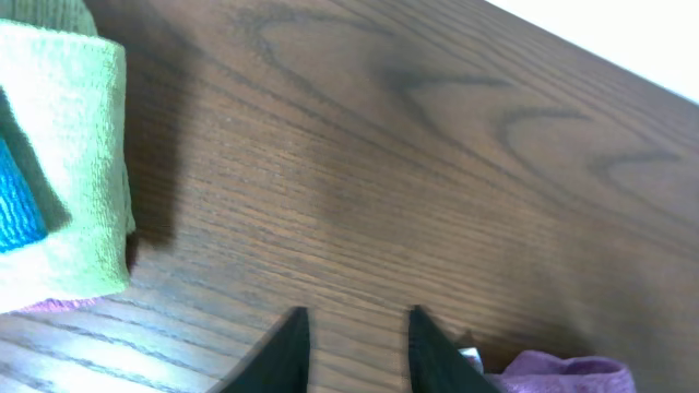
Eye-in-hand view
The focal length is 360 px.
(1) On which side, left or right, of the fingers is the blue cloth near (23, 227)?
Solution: From what I can see, left.
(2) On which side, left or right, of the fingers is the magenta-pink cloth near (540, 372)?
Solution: From what I can see, right.
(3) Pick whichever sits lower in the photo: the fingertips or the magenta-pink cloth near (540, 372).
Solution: The magenta-pink cloth near (540, 372) is lower in the photo.
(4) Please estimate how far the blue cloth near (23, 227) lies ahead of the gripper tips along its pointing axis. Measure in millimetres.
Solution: 39 millimetres.
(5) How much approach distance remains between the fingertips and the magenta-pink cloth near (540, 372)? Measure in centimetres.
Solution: Around 9.4 centimetres forward.
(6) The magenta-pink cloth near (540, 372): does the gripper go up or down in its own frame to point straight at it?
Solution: Shift down.
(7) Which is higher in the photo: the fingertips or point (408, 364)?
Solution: The fingertips are higher in the photo.
